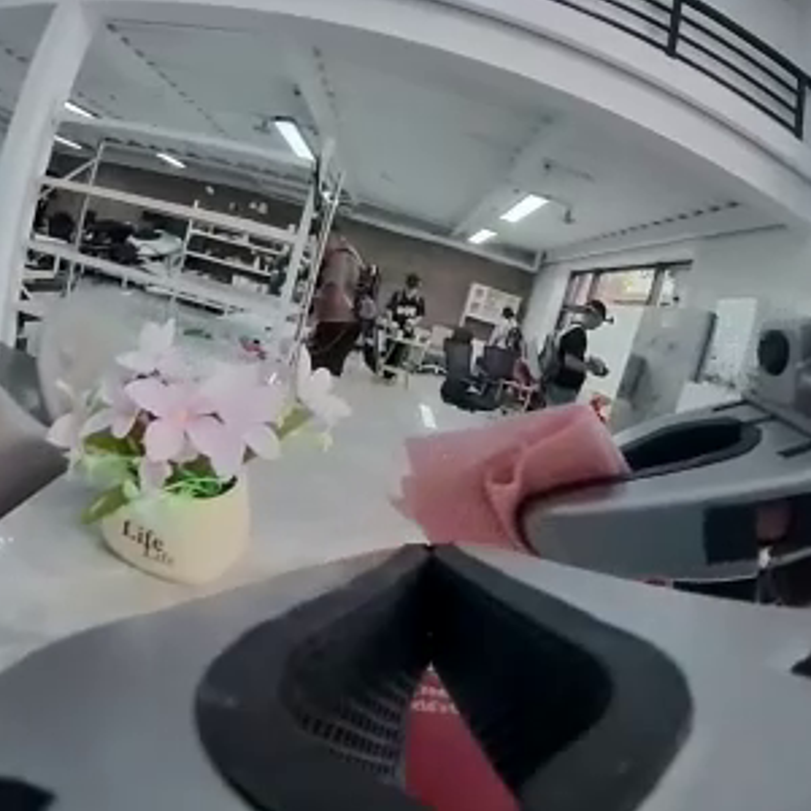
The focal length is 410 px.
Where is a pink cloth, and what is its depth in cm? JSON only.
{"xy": [466, 487], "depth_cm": 14.1}
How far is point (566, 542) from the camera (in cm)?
12.2
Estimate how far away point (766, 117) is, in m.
2.093
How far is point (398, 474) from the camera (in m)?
0.624
